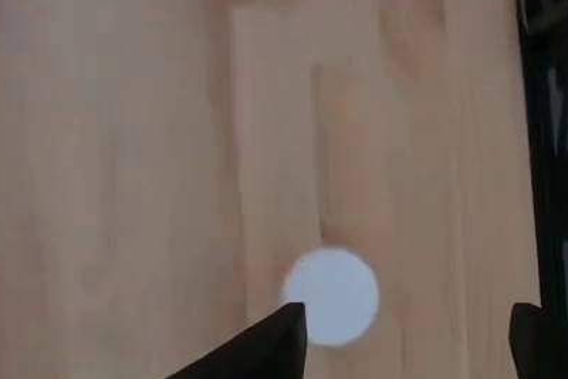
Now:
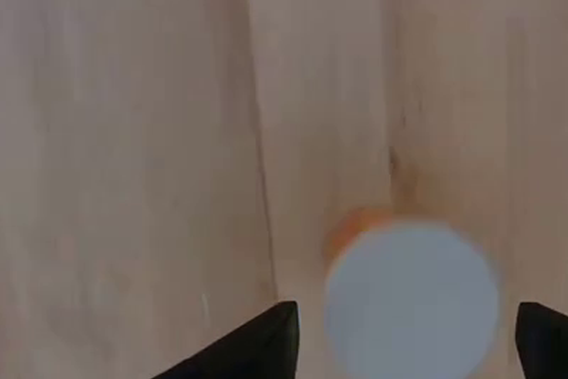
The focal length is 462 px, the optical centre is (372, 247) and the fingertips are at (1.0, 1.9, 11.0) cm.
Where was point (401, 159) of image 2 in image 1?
[328, 225]
